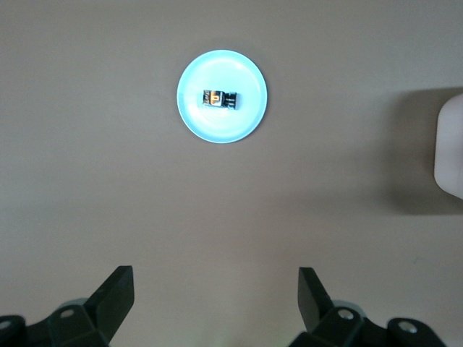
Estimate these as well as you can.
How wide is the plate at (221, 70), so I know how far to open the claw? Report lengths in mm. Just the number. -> 184
